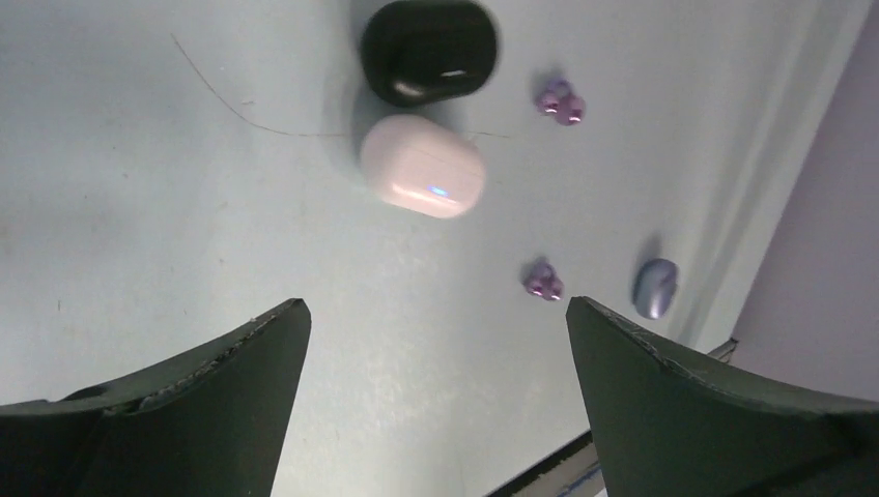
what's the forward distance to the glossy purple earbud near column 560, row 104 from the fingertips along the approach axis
14.8 cm.
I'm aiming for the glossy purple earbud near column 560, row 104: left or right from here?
Right.
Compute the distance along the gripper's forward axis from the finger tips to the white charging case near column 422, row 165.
6.4 cm.
